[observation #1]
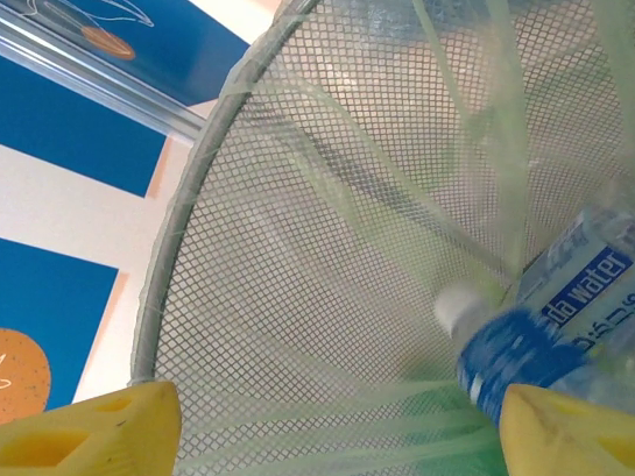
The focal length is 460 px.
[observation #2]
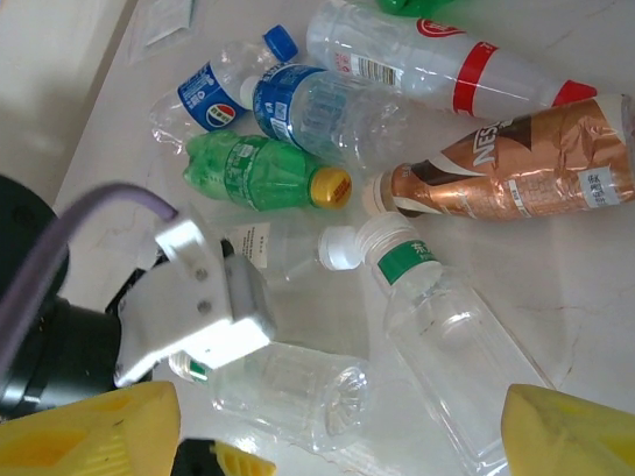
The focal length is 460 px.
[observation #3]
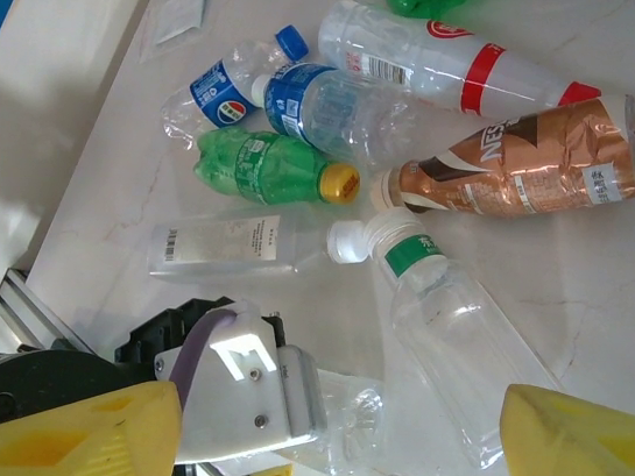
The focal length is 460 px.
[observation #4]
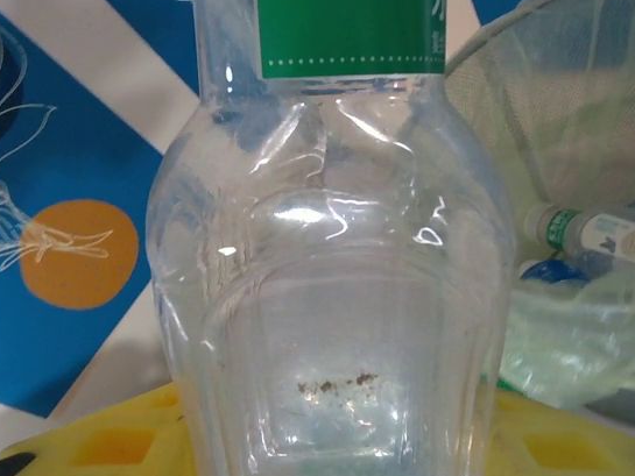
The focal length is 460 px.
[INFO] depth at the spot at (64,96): 24.1in
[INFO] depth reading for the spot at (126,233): 27.5in
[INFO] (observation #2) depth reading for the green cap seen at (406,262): 10.7in
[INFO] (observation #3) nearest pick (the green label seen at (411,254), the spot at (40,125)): The green label seen at (411,254)
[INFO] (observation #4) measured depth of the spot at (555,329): 7.7in
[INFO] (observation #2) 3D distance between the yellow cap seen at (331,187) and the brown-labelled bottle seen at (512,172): 5.0in
